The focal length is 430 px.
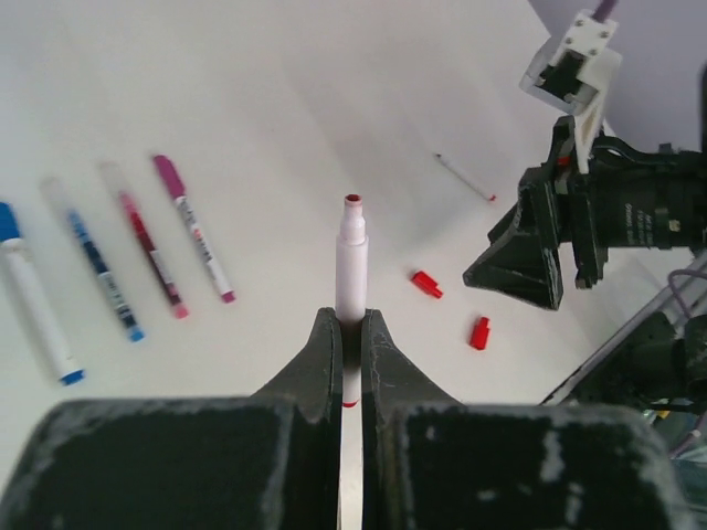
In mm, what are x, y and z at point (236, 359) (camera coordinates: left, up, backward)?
(98, -76, -350)

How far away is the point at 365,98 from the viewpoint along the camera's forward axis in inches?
19.14

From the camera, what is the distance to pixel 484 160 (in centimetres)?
52.8

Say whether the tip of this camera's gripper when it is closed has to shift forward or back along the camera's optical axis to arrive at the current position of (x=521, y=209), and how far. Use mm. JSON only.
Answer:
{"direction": "forward", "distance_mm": 121}

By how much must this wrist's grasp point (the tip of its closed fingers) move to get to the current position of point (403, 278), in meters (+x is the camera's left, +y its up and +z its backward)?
(-0.049, 0.006, -0.284)

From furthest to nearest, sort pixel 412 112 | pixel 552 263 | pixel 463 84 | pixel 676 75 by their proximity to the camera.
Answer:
1. pixel 676 75
2. pixel 463 84
3. pixel 412 112
4. pixel 552 263

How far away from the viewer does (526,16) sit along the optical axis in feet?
2.17

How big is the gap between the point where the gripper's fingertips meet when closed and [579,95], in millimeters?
193

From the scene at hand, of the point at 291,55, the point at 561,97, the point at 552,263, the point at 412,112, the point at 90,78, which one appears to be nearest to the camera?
the point at 561,97

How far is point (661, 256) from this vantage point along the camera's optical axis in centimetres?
60.7

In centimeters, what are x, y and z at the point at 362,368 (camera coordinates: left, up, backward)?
(-0.1, -2.3, -9.5)

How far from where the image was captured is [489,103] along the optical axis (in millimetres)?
565

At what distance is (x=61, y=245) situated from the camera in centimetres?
32.6

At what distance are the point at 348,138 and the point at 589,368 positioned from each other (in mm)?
375

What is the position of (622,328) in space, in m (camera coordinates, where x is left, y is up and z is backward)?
(-0.331, -0.078, -0.530)

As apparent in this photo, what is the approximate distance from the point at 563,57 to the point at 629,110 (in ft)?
1.85

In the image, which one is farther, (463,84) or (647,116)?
(647,116)

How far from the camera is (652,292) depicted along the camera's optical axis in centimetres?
57.4

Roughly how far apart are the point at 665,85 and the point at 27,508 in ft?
2.68

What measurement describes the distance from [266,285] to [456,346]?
0.650 feet

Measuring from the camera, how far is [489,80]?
1.904 feet

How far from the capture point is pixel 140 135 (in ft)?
1.23

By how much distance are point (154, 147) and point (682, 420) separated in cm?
65.5

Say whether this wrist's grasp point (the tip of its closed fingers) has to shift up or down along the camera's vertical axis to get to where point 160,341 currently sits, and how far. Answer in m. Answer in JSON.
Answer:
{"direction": "down", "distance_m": 0.040}

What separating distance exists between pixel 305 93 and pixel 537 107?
0.34 metres

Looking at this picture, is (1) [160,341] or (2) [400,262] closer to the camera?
(1) [160,341]

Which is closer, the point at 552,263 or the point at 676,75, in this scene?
the point at 552,263
